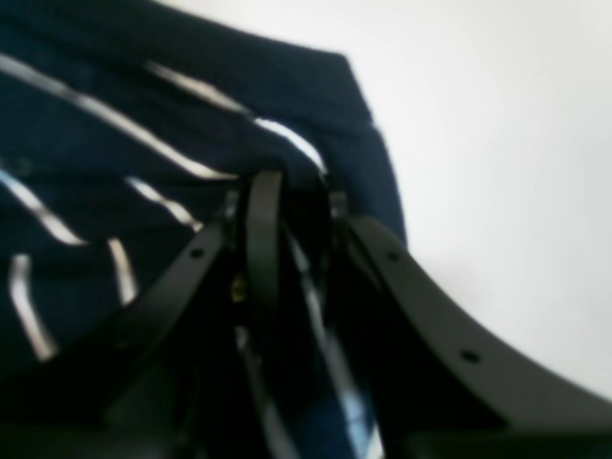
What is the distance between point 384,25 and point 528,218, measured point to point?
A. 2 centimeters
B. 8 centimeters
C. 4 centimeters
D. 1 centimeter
B

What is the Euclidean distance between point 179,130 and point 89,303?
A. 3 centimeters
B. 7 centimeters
B

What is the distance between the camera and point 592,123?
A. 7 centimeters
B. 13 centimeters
B

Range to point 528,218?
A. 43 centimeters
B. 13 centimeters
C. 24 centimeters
B

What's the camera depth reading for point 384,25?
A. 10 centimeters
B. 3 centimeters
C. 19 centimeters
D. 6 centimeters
A

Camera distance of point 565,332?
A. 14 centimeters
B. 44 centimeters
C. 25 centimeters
A

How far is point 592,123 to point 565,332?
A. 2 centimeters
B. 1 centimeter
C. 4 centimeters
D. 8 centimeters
D

